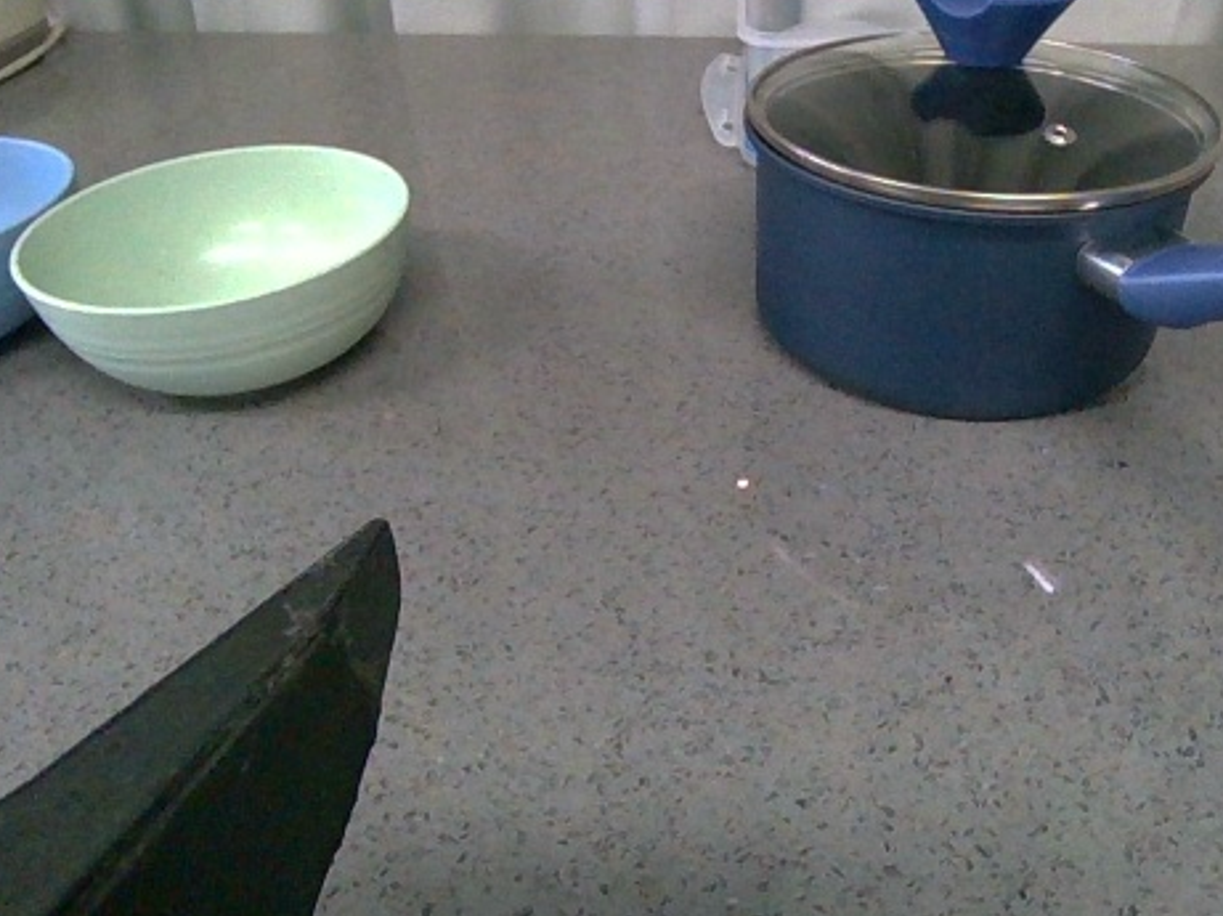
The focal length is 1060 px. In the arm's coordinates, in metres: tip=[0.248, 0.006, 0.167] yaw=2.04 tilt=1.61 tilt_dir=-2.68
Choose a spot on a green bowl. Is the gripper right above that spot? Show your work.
Green bowl: pixel (213, 264)
Where the gripper would land: below the image
Error right in the image ~ -0.228 m
Error up in the image ~ 0.324 m
Image right, in the arm's axes = (cos(yaw), sin(yaw)) = (cos(2.04), sin(2.04)) = (-0.452, 0.892)
Image up, in the arm's axes = (-sin(yaw), cos(yaw)) = (-0.892, -0.452)
Move = error right * image right + error up * image up = -0.228 * (-0.452, 0.892) + 0.324 * (-0.892, -0.452) = (-0.186, -0.350) m
New position = tip + move = (0.248, 0.006) + (-0.186, -0.350) = (0.062, -0.344) m
Length of the move = sqrt((-0.186)**2 + (-0.350)**2) = 0.396 m
Lined up (within 0.02 m)? 0.396 >= 0.02, so no
